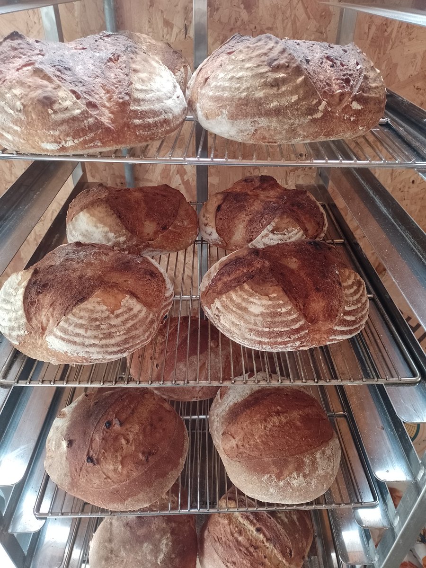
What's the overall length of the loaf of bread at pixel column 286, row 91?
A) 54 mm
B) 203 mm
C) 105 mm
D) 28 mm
B
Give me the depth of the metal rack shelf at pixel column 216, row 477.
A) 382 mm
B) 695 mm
B
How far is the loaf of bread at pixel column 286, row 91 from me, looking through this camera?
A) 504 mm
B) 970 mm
A
